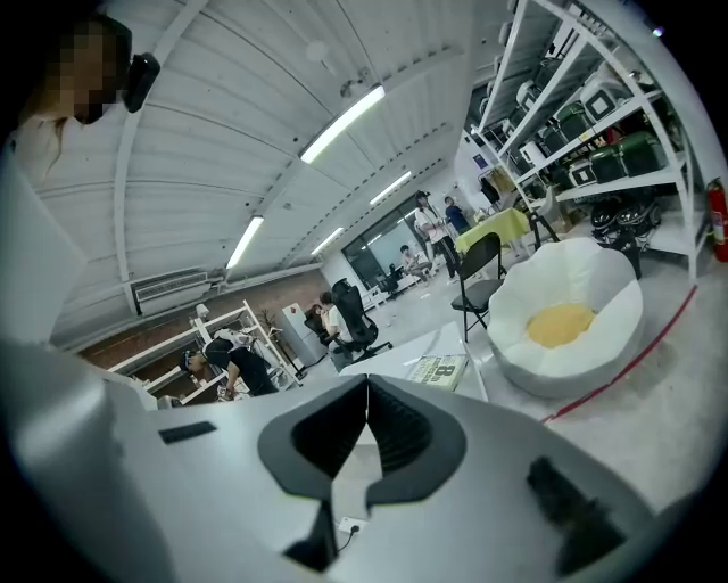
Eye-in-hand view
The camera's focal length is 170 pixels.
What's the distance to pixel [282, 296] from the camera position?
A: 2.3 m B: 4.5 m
B
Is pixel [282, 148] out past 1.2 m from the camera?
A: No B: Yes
B
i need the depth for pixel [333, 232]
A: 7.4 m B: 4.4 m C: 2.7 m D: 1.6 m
B
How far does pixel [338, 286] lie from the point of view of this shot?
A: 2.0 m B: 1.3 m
A
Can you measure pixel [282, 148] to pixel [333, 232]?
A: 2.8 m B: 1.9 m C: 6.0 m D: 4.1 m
A
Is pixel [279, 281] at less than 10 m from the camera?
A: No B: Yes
B
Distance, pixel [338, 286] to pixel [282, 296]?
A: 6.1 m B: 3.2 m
B
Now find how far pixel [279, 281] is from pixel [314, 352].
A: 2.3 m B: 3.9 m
A
